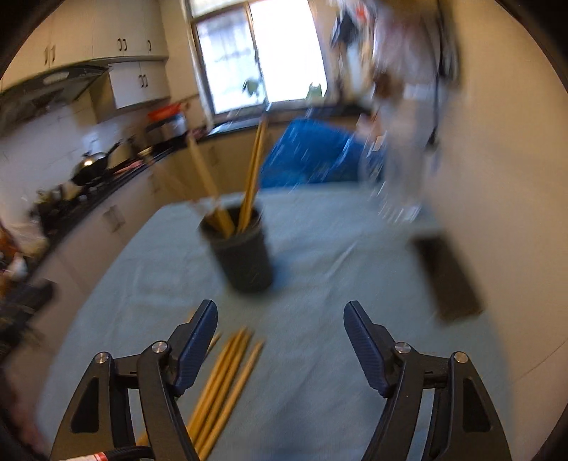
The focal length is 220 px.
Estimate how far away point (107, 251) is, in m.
0.883
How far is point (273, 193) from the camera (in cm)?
51.8
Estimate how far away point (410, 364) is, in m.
0.060
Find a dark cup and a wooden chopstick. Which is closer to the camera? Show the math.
Dark cup: at (241, 255), depth ≈ 25.1 cm
Wooden chopstick: at (219, 425), depth ≈ 15.6 cm
Depths: 15.6 < 25.1
Closer: wooden chopstick
